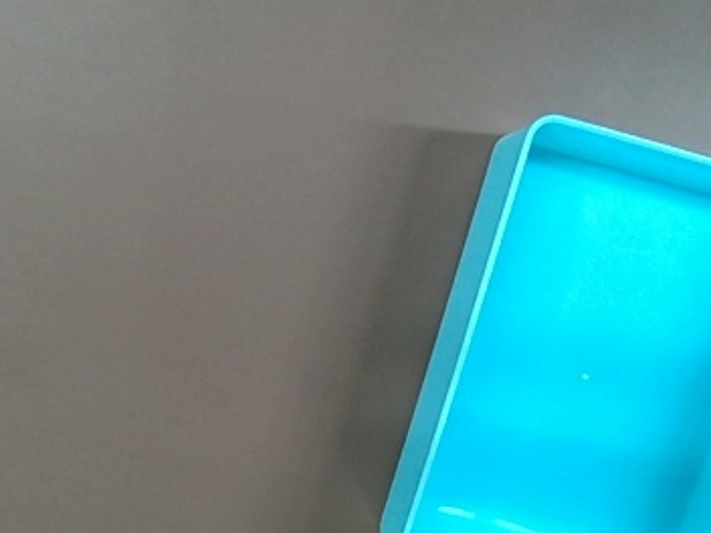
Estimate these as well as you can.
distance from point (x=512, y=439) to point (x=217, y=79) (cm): 32.6
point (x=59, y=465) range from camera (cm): 54.6
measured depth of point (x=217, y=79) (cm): 51.5
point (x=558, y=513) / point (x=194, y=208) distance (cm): 34.5
